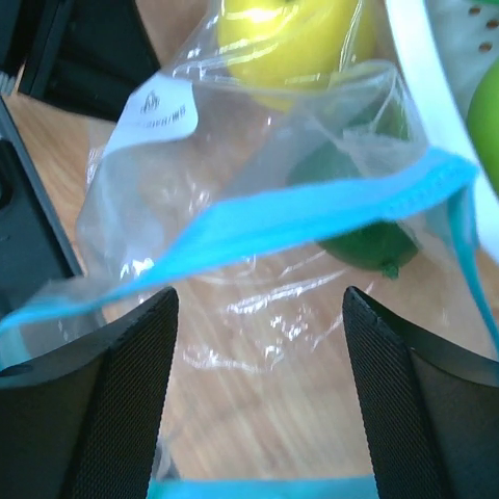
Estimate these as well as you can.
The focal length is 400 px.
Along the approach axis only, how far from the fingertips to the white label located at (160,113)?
6.6 centimetres.
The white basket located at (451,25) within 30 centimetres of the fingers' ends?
Yes.
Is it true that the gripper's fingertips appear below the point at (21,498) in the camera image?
No.
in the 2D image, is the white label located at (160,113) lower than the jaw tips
No.
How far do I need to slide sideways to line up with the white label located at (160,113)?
4.1 centimetres to the left.
